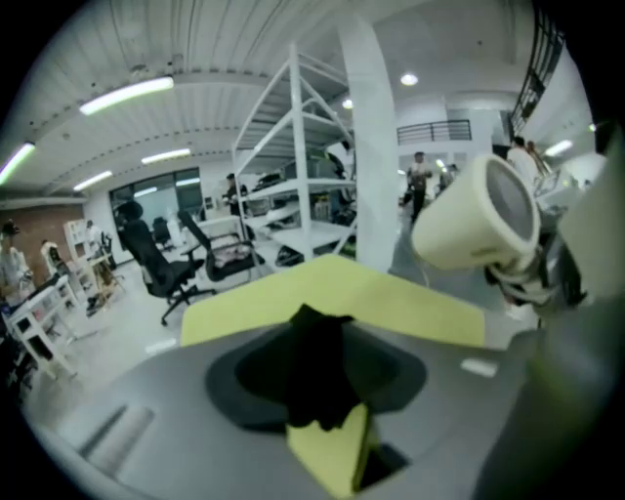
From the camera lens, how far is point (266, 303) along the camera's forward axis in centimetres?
39.6

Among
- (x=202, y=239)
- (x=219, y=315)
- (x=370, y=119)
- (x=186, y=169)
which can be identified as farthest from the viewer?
(x=186, y=169)

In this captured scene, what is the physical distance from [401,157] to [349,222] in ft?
19.248

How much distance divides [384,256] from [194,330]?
1187 millimetres

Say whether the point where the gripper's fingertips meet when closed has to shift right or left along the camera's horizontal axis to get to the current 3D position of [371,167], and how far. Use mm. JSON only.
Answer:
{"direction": "right", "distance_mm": 366}

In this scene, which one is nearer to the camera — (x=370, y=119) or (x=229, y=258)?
(x=370, y=119)

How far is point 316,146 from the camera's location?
131.2 centimetres

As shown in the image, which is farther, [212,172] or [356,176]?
[212,172]

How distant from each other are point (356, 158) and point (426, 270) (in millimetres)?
1102

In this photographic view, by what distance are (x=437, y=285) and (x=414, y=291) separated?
85.8cm

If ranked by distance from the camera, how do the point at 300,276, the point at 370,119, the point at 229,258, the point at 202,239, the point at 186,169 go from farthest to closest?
the point at 186,169, the point at 229,258, the point at 202,239, the point at 370,119, the point at 300,276

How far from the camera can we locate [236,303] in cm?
39.5

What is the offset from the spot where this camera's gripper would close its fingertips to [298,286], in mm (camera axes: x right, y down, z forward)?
(-60, 64, 355)

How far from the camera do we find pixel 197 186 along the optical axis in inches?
156.93

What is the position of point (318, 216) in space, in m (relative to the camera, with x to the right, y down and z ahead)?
(0.131, -0.985, 4.185)

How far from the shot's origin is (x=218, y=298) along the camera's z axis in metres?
0.415

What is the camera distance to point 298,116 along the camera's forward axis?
0.635 m

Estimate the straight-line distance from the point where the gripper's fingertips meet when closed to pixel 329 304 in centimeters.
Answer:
29.0

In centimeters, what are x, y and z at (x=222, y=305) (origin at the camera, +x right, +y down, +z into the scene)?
(-27.8, 16.6, 38.7)

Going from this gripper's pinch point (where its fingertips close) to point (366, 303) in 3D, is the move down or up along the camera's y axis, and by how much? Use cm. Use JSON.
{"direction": "down", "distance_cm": 8.9}

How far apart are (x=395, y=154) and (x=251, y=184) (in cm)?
500.2

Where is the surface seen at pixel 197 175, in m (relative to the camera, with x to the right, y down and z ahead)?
(-3.941, -2.543, 3.892)

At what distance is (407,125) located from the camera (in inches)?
164.83

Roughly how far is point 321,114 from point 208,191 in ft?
15.785

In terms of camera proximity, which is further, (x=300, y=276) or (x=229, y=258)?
(x=229, y=258)

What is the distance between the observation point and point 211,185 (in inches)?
157.43

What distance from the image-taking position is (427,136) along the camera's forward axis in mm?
3848
